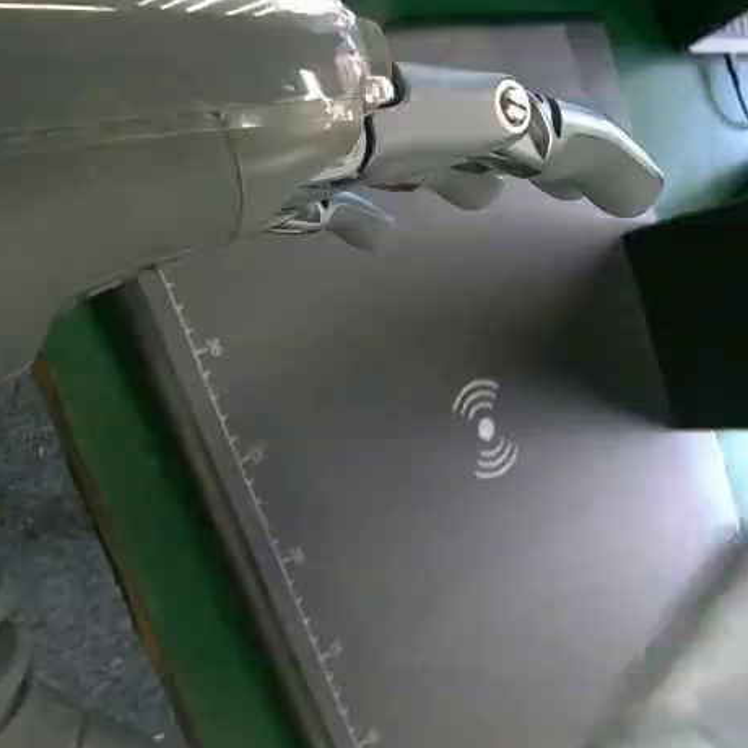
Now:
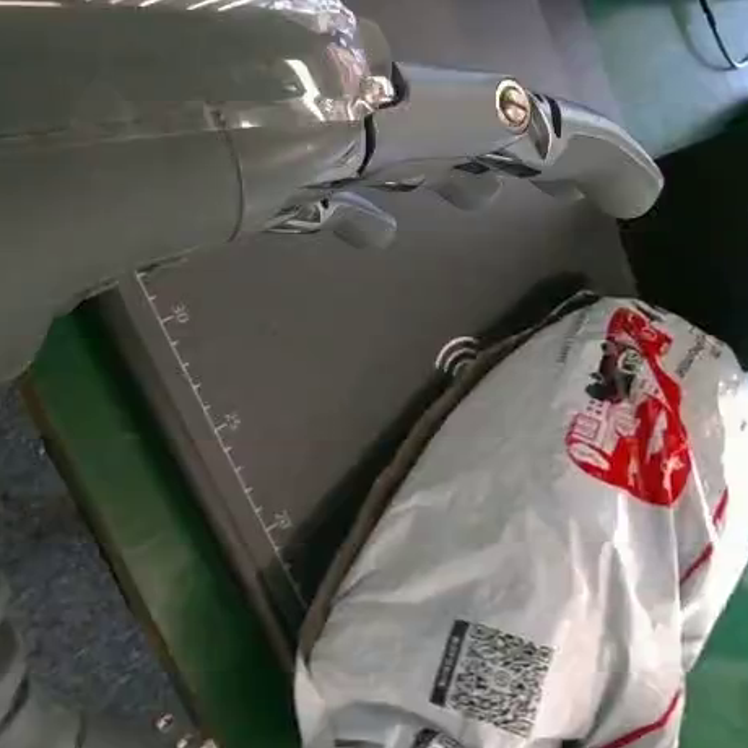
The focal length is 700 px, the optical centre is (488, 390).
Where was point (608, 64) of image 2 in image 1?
[635, 118]
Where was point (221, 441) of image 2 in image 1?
[243, 473]
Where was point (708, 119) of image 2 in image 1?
[725, 175]
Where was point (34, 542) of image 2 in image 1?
[25, 542]
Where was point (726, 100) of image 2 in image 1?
[744, 157]
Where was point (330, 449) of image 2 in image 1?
[347, 486]
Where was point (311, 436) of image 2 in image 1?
[329, 472]
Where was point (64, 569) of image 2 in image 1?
[52, 571]
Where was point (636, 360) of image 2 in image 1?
moved
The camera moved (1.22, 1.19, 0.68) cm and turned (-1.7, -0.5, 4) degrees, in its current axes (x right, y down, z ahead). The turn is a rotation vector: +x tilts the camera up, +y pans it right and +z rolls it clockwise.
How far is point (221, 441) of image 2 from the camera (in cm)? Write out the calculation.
Match in image 1: (243, 473)
Lens distortion: small
With the camera's turn undone = (243, 473) rotated by (1.7, 0.5, -4) degrees = (256, 468)
Disparity in x = 256 − 221 = 35 px
Pixels from centre = 256 − 488 = -232 px
Depth = (focal length × move right − pixels from centre × move ahead) ÷ disparity = (700 × 1.22 − (-232) × 0.68) ÷ 35 = (854 − (-157.76)) ÷ 35 = 1011.76 ÷ 35 = 28.9 cm
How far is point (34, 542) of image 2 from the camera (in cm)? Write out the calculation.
Match in image 1: (25, 542)
Lens distortion: small
With the camera's turn undone = (25, 542) rotated by (1.7, 0.5, -4) degrees = (48, 551)
Disparity in x = 48 − 34 = 14 px
Pixels from centre = 48 − 488 = -440 px
Depth = (focal length × move right − pixels from centre × move ahead) ÷ disparity = (700 × 1.22 − (-440) × 0.68) ÷ 14 = (854 − (-299.2)) ÷ 14 = 1153.2 ÷ 14 = 82.4 cm
